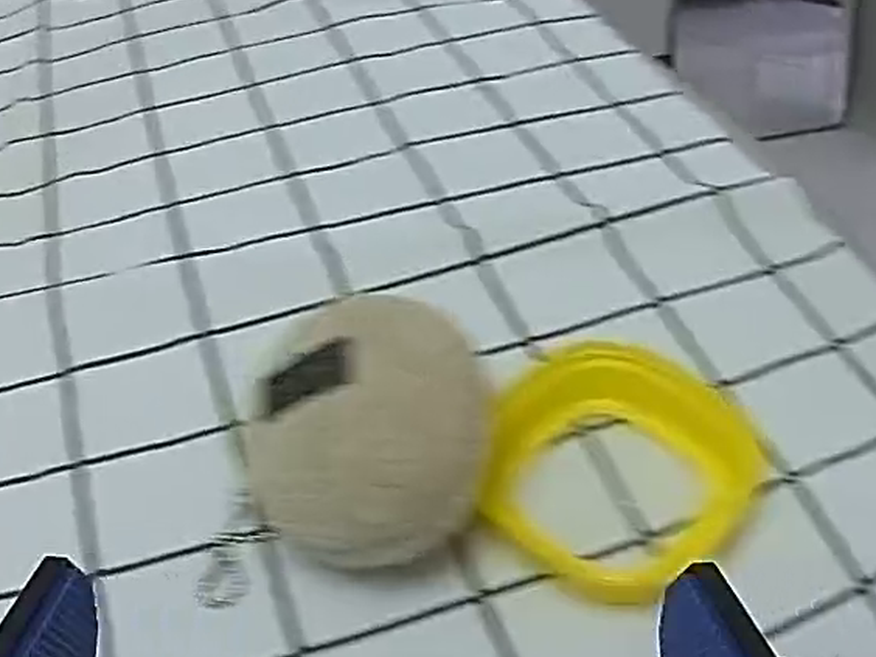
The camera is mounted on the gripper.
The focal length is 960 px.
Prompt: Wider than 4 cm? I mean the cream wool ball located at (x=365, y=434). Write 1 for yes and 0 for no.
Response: 1

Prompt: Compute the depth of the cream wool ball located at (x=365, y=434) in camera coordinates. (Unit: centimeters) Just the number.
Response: 21.3

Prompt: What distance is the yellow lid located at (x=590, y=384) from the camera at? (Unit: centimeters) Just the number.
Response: 26.8

